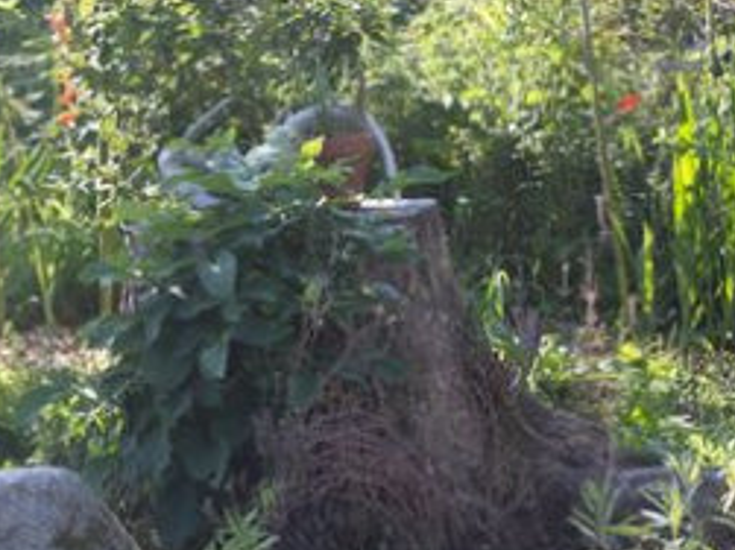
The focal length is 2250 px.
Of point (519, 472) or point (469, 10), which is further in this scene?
point (469, 10)

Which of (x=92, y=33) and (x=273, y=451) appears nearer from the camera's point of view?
(x=273, y=451)

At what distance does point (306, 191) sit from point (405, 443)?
0.54m

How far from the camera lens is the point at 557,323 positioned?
6.55 meters

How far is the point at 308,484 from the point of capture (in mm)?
4288

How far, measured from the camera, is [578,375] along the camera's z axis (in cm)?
556

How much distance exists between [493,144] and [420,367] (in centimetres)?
247

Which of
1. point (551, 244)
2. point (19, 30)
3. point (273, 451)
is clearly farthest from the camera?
point (19, 30)

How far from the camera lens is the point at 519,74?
6.93m

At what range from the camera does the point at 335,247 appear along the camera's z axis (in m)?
4.41

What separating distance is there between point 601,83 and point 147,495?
9.58 feet

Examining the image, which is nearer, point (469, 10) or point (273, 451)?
point (273, 451)

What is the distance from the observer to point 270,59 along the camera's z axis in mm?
6091

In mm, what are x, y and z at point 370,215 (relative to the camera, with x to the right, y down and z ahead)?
(6, -121, 4546)

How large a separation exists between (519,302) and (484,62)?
92 cm

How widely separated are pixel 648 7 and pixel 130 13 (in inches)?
83.0

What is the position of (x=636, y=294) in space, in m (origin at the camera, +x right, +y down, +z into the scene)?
(0.80, 0.06, 6.68)

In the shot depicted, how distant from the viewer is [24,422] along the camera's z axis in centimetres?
455

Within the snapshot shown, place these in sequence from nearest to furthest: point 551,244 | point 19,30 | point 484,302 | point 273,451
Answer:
point 273,451, point 484,302, point 551,244, point 19,30

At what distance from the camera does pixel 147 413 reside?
14.3 ft

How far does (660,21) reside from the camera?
26.1 feet

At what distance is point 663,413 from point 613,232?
114cm

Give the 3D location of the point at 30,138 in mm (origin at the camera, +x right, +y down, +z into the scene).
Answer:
(-1037, -419, 6904)
